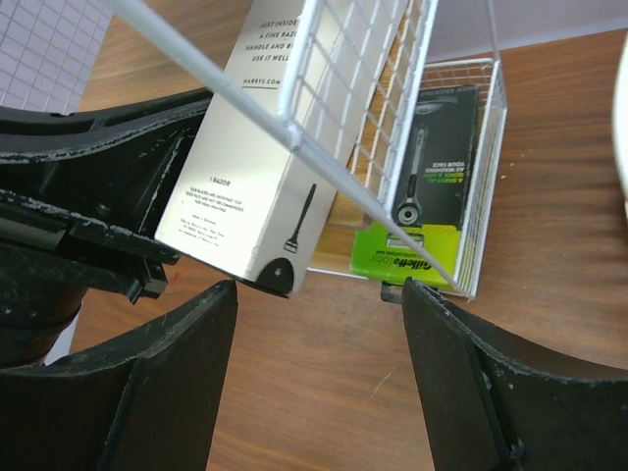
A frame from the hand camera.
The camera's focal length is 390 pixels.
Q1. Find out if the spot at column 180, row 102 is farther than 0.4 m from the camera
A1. no

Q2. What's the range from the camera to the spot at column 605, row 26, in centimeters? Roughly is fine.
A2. 36 cm

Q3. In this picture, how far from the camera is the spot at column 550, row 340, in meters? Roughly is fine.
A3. 0.32 m

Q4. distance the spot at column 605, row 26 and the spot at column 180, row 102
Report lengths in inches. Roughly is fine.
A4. 16 in

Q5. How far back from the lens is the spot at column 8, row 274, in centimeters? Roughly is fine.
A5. 15 cm

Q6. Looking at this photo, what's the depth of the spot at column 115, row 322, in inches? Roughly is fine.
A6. 24 in

